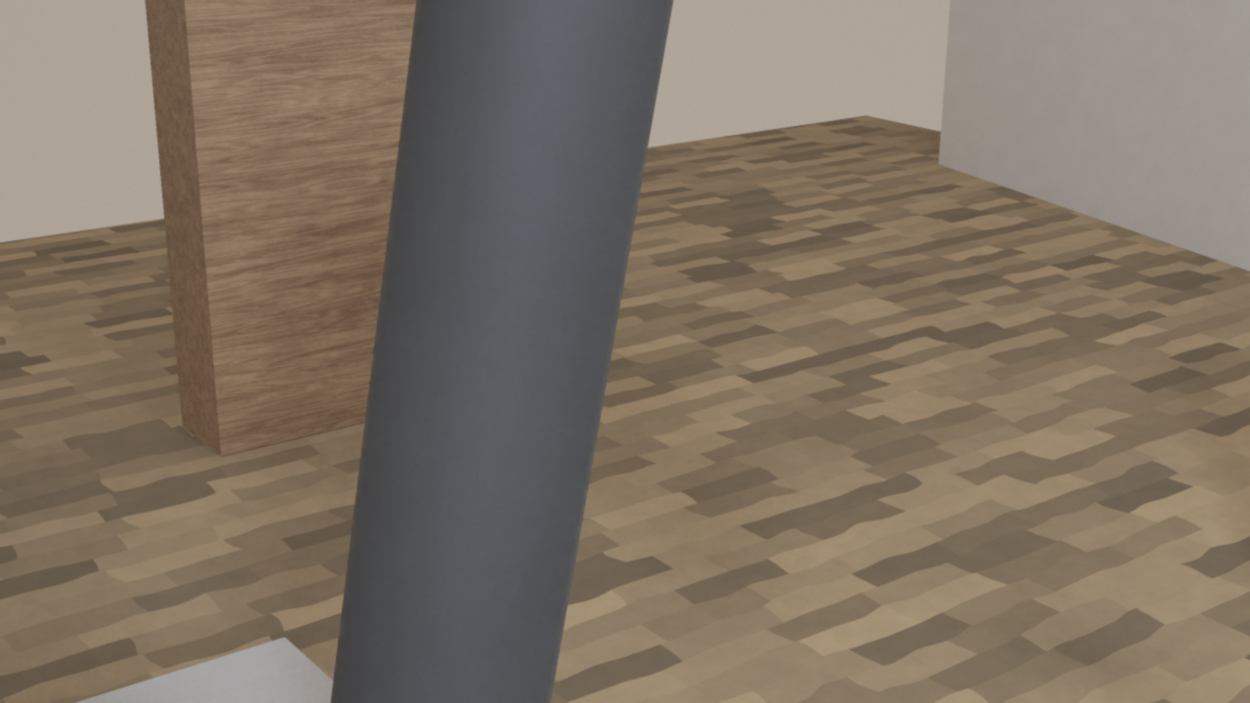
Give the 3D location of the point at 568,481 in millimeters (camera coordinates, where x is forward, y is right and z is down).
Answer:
(460, -16, 37)

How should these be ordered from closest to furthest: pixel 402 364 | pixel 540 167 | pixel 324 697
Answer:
pixel 540 167 → pixel 402 364 → pixel 324 697

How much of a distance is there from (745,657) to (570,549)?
1941 mm

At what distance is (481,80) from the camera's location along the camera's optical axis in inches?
16.13

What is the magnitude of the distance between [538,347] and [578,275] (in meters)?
0.022

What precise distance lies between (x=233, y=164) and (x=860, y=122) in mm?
3805

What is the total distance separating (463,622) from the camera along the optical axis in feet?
1.507

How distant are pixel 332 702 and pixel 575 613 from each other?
6.601 feet

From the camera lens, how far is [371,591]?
0.467 m

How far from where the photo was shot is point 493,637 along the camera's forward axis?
0.464 meters

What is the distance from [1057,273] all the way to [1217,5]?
843 mm

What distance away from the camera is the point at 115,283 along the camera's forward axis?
4161mm

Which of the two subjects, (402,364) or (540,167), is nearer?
(540,167)

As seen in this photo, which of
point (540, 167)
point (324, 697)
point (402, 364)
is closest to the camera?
point (540, 167)

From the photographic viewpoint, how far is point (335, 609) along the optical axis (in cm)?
249.7

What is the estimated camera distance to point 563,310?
1.422 ft

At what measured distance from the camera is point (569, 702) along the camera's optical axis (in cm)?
224.5

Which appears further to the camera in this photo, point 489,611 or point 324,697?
point 324,697

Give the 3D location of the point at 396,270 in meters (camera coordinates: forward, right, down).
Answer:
(0.441, -0.062, -0.022)

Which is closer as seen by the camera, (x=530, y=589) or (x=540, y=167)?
(x=540, y=167)

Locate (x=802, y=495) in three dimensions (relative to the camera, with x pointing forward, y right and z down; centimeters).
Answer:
(292.0, 32.0, 26.0)

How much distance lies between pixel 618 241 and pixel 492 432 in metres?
0.062

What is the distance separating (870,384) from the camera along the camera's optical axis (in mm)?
3480
